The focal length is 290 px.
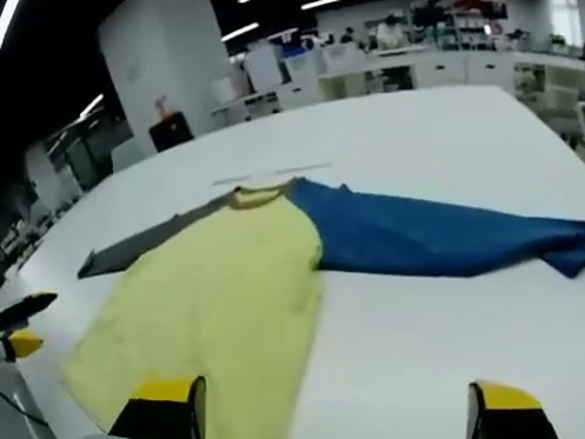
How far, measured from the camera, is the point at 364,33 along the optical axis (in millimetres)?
4959

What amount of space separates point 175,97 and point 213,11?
4.705 ft

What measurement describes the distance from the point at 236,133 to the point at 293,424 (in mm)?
1055

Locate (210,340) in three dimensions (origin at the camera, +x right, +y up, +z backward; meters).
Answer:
(-0.080, -0.111, -0.252)

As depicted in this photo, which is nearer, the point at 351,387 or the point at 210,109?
the point at 351,387

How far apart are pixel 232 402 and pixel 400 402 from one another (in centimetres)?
12.4

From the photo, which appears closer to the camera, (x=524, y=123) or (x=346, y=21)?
(x=524, y=123)

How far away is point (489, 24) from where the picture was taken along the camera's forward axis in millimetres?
3252

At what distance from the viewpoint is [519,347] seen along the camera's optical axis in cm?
14.3

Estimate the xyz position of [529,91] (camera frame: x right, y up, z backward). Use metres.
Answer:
(3.302, 1.992, -2.918)

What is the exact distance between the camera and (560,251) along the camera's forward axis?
7.27 inches

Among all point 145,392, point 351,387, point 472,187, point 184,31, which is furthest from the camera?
point 184,31

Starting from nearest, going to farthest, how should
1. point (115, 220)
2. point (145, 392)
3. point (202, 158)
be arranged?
1. point (145, 392)
2. point (115, 220)
3. point (202, 158)

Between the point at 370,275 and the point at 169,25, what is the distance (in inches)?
130.42

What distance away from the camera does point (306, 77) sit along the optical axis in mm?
2291

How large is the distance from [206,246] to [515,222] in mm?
384

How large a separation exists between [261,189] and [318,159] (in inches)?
5.01

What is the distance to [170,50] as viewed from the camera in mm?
2453

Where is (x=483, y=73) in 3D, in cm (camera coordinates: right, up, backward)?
(136.4, 114.0, -164.9)

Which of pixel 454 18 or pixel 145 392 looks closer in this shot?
pixel 145 392

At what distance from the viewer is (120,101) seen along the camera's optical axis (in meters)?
2.875

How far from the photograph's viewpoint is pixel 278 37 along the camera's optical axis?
14.856 feet

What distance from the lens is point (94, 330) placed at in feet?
1.092
